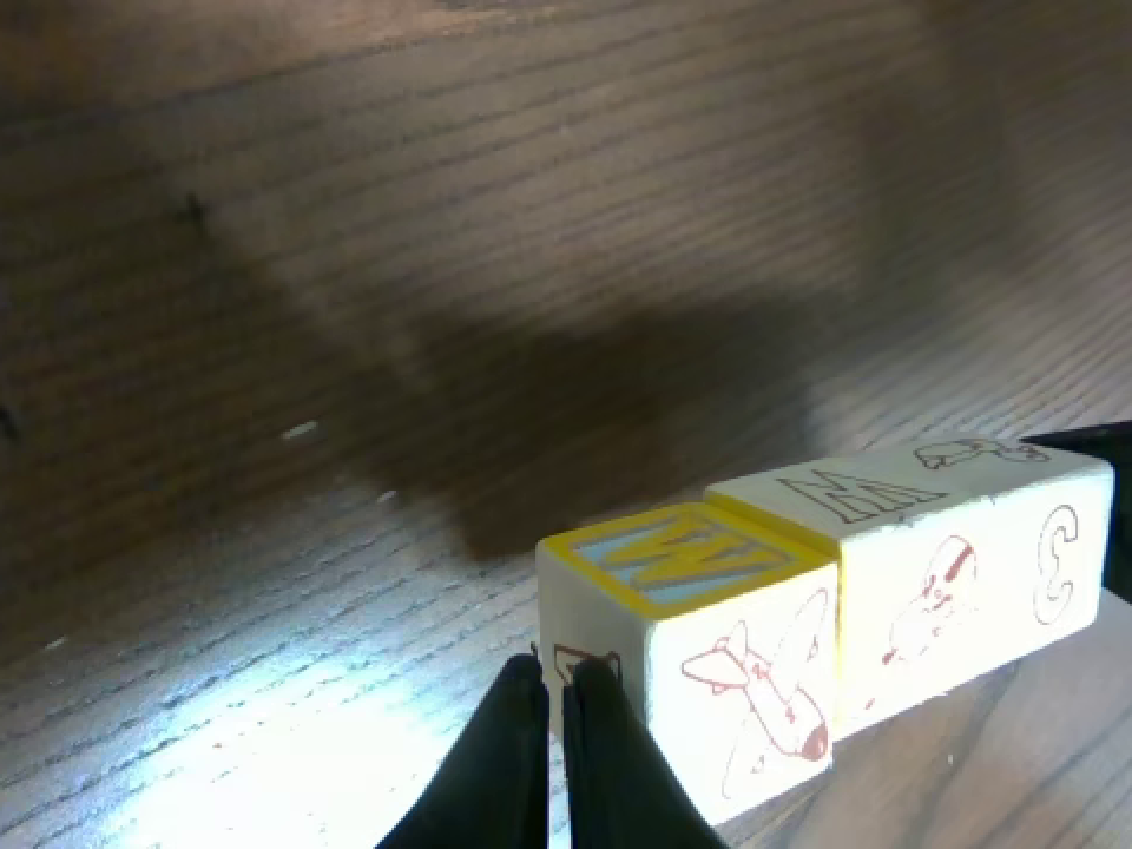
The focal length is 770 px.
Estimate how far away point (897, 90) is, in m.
0.179
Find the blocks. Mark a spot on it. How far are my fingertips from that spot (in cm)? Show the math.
Where the fingertips would meet: pixel (552, 697), depth ≈ 9.5 cm
Blocks: pixel (836, 616), depth ≈ 9.8 cm
Forward = object depth − fingertip depth = 9.8 − 9.5 = 0.3 cm
Right of the fingertips ≈ 3.6 cm
Down from the fingertips ≈ -0.9 cm
Distance = √(forward² + right² + down²) = √(0.3² + 3.6² + (-0.9)²) = 3.7 cm
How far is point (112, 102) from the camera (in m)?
0.105
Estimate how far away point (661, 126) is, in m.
0.148
